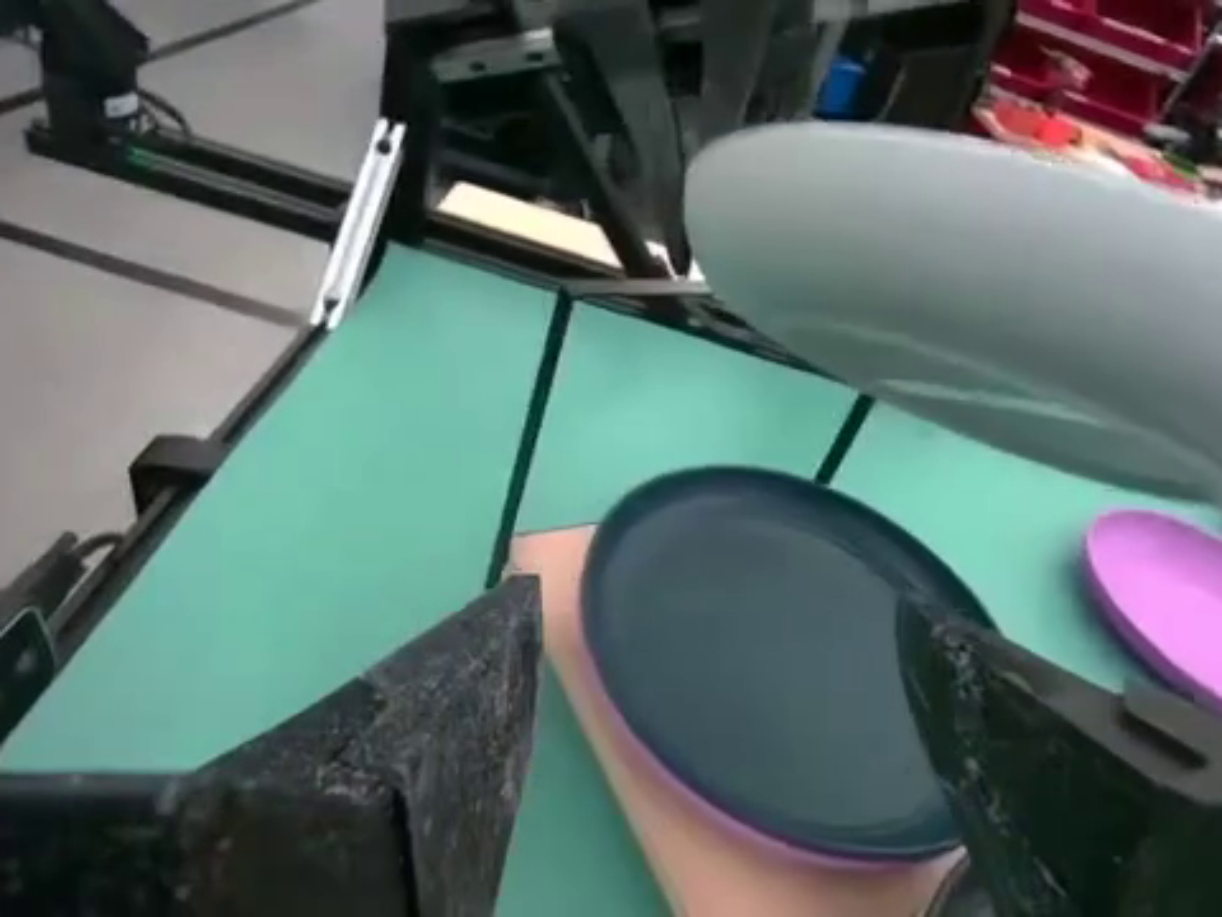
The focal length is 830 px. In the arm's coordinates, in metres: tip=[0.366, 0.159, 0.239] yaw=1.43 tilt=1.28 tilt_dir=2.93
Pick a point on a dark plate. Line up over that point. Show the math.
Dark plate: pixel (777, 648)
Going straight down, the gripper lands: below the image
Error right in the image ≈ 0.094 m
Error up in the image ≈ 0.153 m
Image right, in the arm's axes = (cos(yaw), sin(yaw)) = (cos(1.43), sin(1.43)) = (0.140, 0.990)
Image up, in the arm's axes = (-sin(yaw), cos(yaw)) = (-0.990, 0.140)
Move = error right * image right + error up * image up = 0.094 * (0.140, 0.990) + 0.153 * (-0.990, 0.140) = (-0.138, 0.114) m
New position = tip + move = (0.366, 0.159) + (-0.138, 0.114) = (0.228, 0.273) m
Distance to move = sqrt((-0.138)^2 + 0.114^2) = 0.179 m
Lined up already (within 0.02 m)? 0.179 >= 0.02, so no
